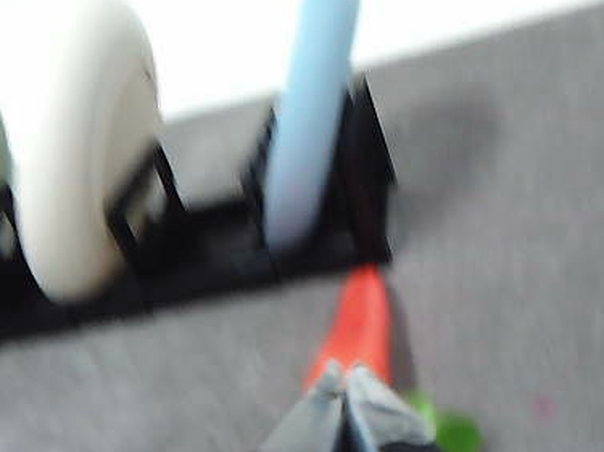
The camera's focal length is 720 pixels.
Question: So how far away from us is pixel [546, 47] in this picture? Reply in plain English.
Answer: Somewhere near 678 millimetres.

Question: is pixel [403, 69] more distant from the lens than pixel [570, 189]
Answer: Yes

Question: Find the depth of pixel [603, 451]. Reply in plain English.
Answer: The depth is 280 millimetres.

Question: From this vantage point, how far off is pixel [582, 316]? Reply in plain English.
Answer: Roughly 350 millimetres.

Question: For the log: distance between pixel [570, 189] and pixel [403, 69]? Reply in plain English.
Answer: About 343 millimetres.

